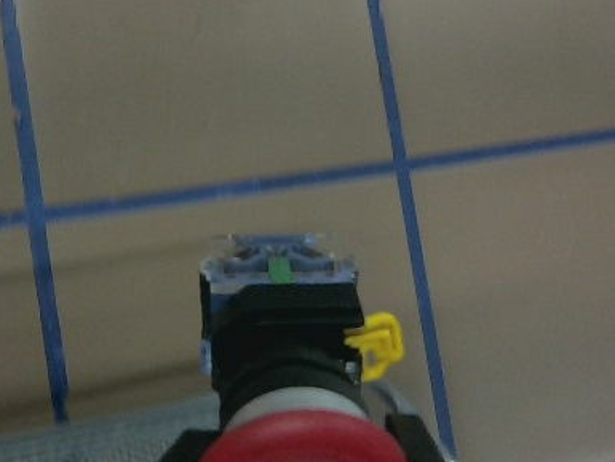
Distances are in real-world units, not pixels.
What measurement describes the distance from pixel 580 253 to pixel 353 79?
207 millimetres

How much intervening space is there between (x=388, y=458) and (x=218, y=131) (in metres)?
0.346

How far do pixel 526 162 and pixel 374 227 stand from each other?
0.418ft

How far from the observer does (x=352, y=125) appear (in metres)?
0.488

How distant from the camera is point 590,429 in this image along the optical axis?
0.537 m

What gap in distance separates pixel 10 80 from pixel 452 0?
0.304 metres

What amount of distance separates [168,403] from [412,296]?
0.566 feet

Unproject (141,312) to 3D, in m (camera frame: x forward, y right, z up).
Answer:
(0.434, -0.098, -0.048)

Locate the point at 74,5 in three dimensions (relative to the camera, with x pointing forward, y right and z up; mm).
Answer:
(428, -140, 135)

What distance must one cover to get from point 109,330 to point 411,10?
0.292 meters

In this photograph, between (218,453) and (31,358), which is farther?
(31,358)

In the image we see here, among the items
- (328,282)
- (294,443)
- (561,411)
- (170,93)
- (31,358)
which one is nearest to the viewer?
(294,443)

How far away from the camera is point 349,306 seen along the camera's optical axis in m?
0.168

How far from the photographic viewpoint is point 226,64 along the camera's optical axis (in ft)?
1.508

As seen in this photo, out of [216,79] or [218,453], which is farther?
[216,79]

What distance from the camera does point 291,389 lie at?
5.53 inches

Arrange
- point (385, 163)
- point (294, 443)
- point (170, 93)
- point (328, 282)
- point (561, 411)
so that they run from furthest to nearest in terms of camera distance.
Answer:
point (561, 411), point (385, 163), point (170, 93), point (328, 282), point (294, 443)

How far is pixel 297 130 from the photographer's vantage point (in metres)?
0.474

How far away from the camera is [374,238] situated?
48.9 cm

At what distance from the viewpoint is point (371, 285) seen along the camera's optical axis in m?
0.486

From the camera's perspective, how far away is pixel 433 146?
0.508m

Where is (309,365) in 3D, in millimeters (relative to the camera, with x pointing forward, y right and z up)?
(151, 0, -27)

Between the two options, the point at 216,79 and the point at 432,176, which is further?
the point at 432,176
